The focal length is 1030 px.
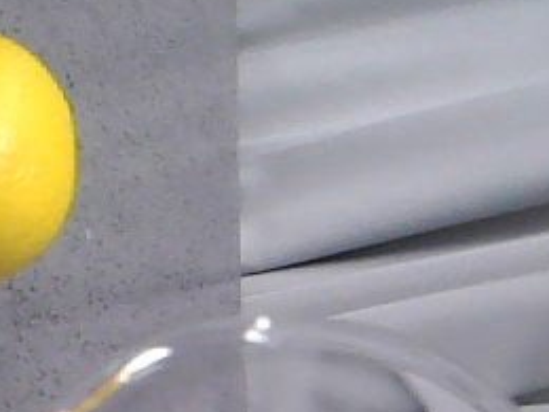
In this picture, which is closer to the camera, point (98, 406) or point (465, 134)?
point (98, 406)

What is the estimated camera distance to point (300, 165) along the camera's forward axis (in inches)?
28.35

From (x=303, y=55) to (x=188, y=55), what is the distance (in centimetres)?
11.6

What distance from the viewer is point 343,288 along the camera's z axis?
0.668m

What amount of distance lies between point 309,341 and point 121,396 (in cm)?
2.0

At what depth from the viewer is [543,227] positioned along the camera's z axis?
2.160 feet

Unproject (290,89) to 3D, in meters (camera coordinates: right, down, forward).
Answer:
(0.012, -0.084, 0.760)

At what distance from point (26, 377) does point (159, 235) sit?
0.166m

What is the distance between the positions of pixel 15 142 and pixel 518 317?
371mm

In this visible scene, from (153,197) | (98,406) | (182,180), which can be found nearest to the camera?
(98,406)

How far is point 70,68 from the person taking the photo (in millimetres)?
533

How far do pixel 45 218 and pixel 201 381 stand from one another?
233 mm

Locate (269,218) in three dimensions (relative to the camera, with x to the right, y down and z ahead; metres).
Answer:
(-0.004, 0.009, 0.714)

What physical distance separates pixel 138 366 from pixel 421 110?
61.2 centimetres

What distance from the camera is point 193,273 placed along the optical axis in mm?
624

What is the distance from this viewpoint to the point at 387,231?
0.682 m

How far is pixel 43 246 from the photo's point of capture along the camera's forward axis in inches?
13.35

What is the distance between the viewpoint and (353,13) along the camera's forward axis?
0.778 metres

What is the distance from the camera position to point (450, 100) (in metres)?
0.696

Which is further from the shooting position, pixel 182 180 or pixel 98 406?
pixel 182 180

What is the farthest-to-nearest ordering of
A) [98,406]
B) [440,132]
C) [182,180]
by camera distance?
1. [440,132]
2. [182,180]
3. [98,406]

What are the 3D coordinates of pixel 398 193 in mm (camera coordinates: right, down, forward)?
(81, -8, 680)
